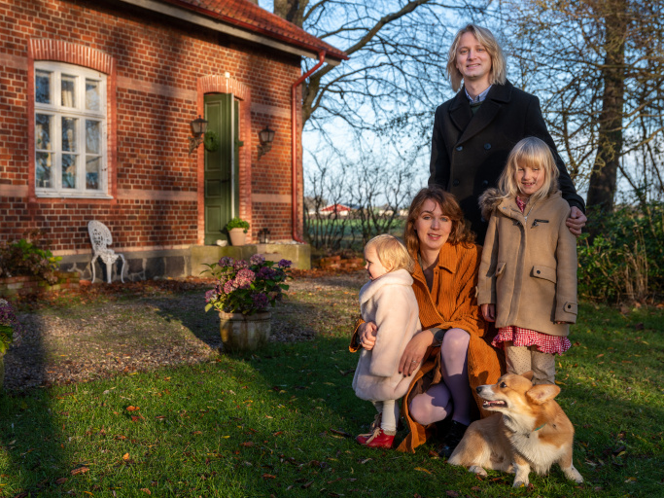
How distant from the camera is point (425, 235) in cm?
350

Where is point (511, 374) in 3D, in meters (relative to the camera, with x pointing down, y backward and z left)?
(0.58, -2.91, -0.82)

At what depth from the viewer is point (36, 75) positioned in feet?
30.9

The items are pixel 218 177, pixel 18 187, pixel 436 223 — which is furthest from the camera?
pixel 218 177

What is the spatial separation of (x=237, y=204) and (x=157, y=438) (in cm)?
898

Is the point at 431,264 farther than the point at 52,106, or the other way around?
the point at 52,106

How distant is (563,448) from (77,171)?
8990 mm

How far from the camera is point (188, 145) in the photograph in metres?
11.6

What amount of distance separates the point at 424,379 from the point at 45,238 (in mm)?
7490

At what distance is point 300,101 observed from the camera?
14.0 meters

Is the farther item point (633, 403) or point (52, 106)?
point (52, 106)

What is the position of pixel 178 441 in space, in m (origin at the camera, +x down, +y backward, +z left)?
(1.11, -3.67, 0.88)

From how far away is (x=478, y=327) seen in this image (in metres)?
3.45

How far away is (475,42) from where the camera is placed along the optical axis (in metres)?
3.52

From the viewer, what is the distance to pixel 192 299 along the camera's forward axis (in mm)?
9112

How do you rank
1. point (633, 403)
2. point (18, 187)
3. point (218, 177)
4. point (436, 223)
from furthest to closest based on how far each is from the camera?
point (218, 177)
point (18, 187)
point (633, 403)
point (436, 223)

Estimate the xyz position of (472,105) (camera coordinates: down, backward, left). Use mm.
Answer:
(-845, -3746, -831)

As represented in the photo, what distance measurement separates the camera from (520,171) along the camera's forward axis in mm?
3225

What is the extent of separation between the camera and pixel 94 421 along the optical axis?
3.96 metres

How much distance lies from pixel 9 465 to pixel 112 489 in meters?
0.70

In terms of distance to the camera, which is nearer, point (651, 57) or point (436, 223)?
point (436, 223)

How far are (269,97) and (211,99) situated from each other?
1.62 meters

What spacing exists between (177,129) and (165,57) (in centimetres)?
125
